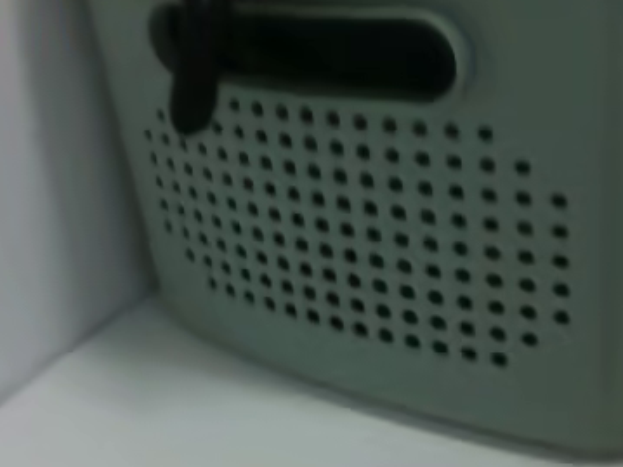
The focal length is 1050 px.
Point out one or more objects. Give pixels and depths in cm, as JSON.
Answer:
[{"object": "storage box", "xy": [379, 249], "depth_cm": 37.3}]

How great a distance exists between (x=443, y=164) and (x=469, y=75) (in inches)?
1.37

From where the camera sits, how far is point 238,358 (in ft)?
1.496

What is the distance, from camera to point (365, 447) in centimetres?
39.8

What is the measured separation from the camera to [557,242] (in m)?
0.338

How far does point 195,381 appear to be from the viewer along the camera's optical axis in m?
0.445

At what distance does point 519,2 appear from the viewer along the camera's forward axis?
0.298m

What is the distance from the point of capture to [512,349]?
1.207 ft

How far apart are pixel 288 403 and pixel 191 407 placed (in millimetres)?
40

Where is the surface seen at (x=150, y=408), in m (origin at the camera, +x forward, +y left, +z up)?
(0.430, 0.066, -0.072)

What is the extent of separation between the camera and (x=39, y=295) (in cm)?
45.2

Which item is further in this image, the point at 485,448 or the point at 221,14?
the point at 485,448

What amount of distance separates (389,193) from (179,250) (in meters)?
0.122

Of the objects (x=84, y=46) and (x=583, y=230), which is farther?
(x=84, y=46)

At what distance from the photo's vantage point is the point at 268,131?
0.373 metres

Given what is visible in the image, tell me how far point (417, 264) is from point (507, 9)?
0.331ft

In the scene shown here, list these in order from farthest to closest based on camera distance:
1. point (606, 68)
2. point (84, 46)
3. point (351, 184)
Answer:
1. point (84, 46)
2. point (351, 184)
3. point (606, 68)

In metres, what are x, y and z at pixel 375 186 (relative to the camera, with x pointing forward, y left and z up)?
(0.359, -0.022, 0.016)
